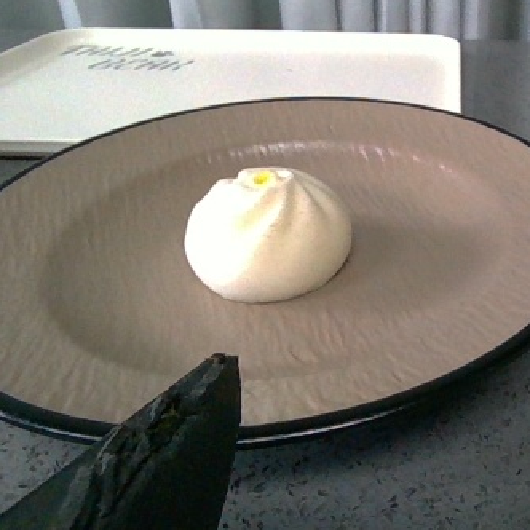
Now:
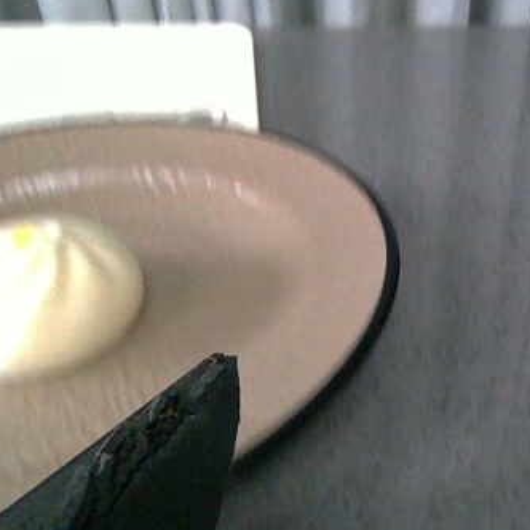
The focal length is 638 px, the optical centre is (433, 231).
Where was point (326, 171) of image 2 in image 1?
[528, 155]
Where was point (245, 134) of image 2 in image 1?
[452, 115]
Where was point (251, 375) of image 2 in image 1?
[441, 328]
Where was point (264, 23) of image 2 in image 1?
[471, 34]
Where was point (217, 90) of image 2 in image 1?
[425, 90]
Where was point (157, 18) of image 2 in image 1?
[375, 28]
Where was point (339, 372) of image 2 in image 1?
out of view
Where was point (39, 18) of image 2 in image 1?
[278, 25]
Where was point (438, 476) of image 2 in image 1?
out of view
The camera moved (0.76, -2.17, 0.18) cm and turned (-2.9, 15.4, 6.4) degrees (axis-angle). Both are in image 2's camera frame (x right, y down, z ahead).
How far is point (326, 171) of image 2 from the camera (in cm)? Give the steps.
In image 1: (528, 155)
Lens distortion: small
With the camera's turn undone = (528, 155) rotated by (2.9, -15.4, -6.4) degrees = (345, 122)
Disparity in y = 122 - 171 = -49 px
Pixels from centre = 122 - 231 = -109 px
Depth = (focal length × move down - pixels from centre × move ahead) / disparity = (638 × (-2.17) - (-109) × 0.18) / (-49) = (-1384.46 - (-19.62)) / (-49) = -1364.84 / (-49) = 27.9 cm
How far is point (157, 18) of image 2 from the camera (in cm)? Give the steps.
In image 1: (375, 28)
Lens distortion: small
With the camera's turn undone = (375, 28) rotated by (2.9, -15.4, -6.4) degrees = (164, -5)
Disparity in y = -5 - 18 = -23 px
Pixels from centre = -5 - 231 = -236 px
Depth = (focal length × move down - pixels from centre × move ahead) / disparity = (638 × (-2.17) - (-236) × 0.18) / (-23) = (-1384.46 - (-42.48)) / (-23) = -1341.98 / (-23) = 58.3 cm
